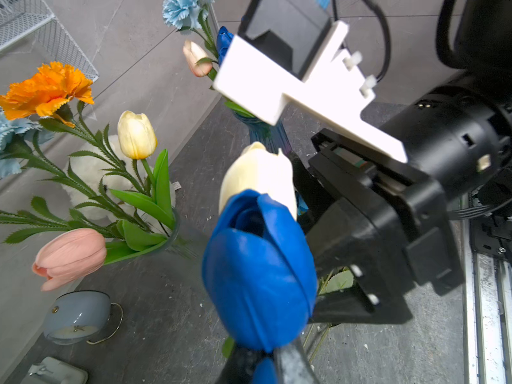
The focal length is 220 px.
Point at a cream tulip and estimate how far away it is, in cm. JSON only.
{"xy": [134, 128], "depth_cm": 21.6}
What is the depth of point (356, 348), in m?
0.337
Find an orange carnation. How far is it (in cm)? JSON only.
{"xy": [60, 83], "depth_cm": 19.9}
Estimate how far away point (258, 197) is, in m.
0.074
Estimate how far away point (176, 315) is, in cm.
41.1
